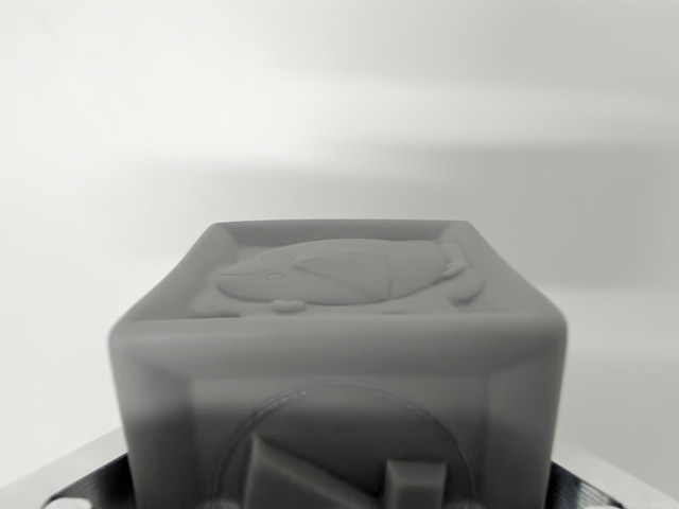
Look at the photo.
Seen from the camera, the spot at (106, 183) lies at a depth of 220 mm.
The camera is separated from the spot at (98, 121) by 213 mm.
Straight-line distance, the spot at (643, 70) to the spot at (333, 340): 198 mm.
